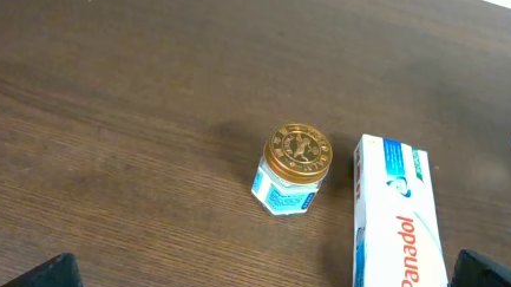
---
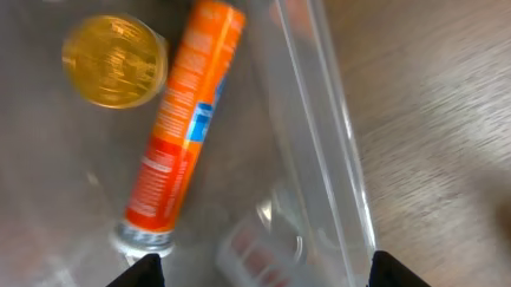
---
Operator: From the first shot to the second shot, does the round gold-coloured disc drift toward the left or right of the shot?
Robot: left
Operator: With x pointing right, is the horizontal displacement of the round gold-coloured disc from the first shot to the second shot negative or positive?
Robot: negative
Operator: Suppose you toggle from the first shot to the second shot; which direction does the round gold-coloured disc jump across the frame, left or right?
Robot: left
